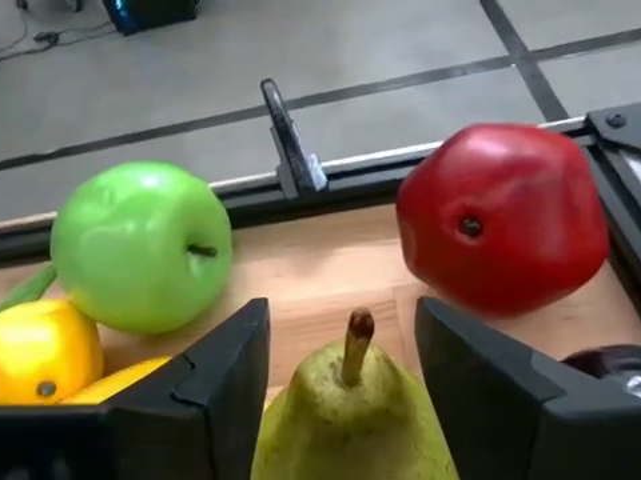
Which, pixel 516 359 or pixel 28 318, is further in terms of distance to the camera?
pixel 28 318

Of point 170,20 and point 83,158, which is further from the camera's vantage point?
point 170,20

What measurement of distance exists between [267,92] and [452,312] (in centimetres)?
19.2

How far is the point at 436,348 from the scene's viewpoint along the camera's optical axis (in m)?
0.093

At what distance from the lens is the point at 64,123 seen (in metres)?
1.982

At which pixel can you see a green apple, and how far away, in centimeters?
(140, 247), 17.5 centimeters

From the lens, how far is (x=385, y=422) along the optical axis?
10.7 cm

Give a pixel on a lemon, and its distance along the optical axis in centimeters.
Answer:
(38, 350), 17.3 centimeters

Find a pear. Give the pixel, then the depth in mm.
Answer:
(355,420), 104 mm

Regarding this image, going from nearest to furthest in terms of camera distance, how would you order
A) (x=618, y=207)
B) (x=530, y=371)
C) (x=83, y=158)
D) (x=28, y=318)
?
(x=530, y=371) < (x=28, y=318) < (x=618, y=207) < (x=83, y=158)

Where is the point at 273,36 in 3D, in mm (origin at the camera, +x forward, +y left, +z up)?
(2173, 241, 1027)

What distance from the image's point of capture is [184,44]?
2261 mm

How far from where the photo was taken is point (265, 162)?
1.603 meters

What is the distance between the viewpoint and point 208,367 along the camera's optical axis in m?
0.068

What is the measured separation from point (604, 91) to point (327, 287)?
1.752 metres

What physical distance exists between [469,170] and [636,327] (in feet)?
0.330

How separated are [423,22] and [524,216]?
7.157 feet

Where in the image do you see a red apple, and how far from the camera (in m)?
[501, 219], 0.153 m

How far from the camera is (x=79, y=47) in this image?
2443 millimetres

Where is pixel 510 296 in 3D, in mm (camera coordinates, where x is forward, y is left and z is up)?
(160, -69, -21)

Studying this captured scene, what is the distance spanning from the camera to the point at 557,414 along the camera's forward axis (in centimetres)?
5.6
